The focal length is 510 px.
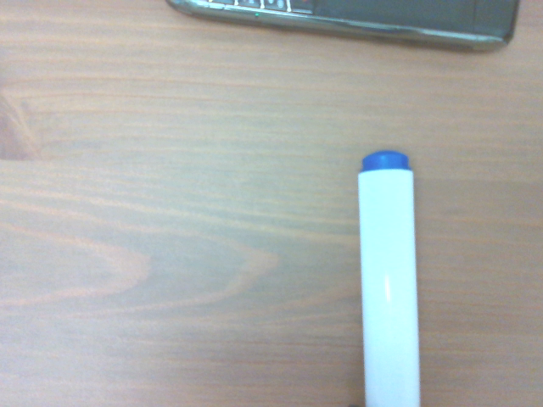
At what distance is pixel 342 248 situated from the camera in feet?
0.504

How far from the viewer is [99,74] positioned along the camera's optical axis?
0.155m

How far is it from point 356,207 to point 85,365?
0.091 m

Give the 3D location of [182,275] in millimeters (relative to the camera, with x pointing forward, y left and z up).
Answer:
(151, 26, -23)

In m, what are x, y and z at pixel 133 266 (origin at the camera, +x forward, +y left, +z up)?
(0.151, 0.041, -0.020)

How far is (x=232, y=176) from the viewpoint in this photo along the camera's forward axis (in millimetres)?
154

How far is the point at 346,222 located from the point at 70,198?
8.2 cm

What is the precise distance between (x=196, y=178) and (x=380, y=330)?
0.223 ft

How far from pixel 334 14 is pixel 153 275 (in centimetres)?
9.3

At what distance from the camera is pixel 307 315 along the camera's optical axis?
15.2 cm

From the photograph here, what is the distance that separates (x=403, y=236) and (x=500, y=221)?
0.037 metres

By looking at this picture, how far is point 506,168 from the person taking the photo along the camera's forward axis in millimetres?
157

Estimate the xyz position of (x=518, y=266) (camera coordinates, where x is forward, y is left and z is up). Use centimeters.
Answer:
(15.5, -7.4, -2.0)

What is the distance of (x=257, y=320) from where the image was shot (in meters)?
0.151

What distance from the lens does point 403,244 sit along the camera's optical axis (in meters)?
0.140

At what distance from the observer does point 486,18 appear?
0.498 feet

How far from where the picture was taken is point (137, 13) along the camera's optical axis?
157mm

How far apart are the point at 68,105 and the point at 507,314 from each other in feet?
0.473
